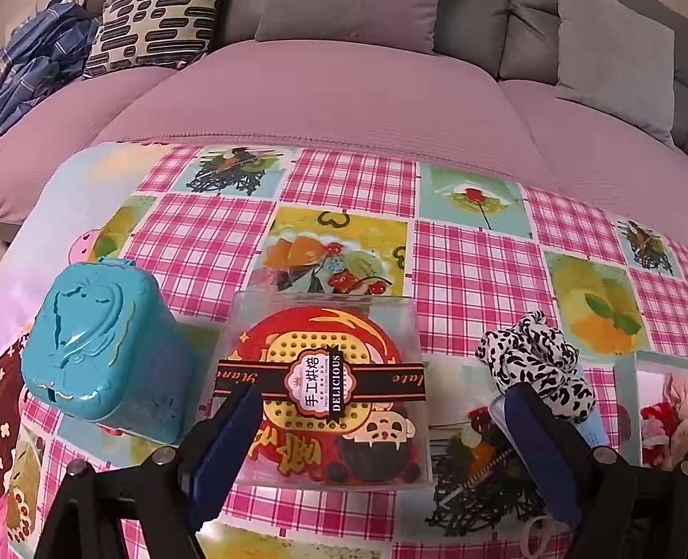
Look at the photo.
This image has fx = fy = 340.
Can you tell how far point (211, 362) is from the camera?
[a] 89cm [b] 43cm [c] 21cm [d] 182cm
[c]
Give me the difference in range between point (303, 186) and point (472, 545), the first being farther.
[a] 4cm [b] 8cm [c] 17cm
[c]
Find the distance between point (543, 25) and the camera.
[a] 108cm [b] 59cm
[b]
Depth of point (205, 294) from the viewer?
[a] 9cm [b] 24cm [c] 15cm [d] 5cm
[b]
